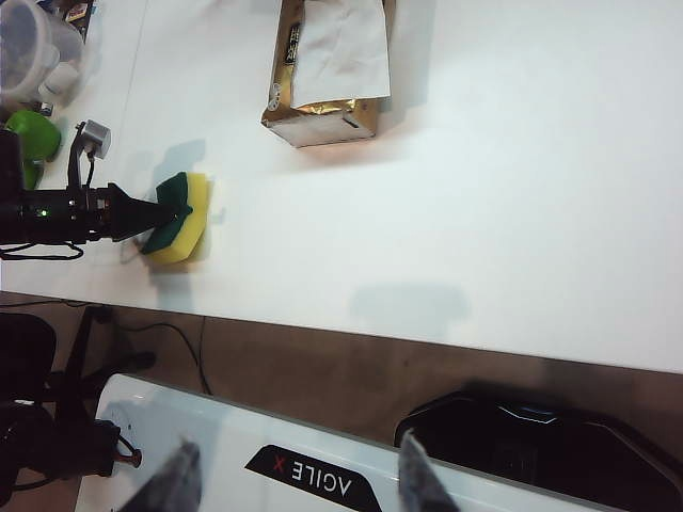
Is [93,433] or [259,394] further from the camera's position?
[259,394]

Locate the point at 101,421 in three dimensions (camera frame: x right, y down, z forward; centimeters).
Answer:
(-28.1, 19.2, 55.8)

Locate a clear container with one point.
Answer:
(32, 43)

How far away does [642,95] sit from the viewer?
318mm

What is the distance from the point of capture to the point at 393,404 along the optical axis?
1205mm

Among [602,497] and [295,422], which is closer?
[295,422]

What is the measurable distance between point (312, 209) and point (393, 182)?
0.297 ft

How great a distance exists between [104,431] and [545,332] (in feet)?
1.57

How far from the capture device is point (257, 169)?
526 mm

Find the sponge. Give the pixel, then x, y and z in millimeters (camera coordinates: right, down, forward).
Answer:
[189, 219], at (-180, -40, 552)

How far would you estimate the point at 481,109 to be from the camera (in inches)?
15.10

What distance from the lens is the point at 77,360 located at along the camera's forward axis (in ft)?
6.25

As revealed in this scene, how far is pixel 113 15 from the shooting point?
2.645ft

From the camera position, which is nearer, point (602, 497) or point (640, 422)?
point (602, 497)

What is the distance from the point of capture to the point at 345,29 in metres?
0.40

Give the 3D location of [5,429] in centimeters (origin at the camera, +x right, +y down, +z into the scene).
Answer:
(-32.8, 16.8, 46.5)

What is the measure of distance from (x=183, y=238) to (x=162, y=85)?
257 millimetres

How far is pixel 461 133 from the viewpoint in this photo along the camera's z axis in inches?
15.37

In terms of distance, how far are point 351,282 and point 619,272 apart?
0.676 feet
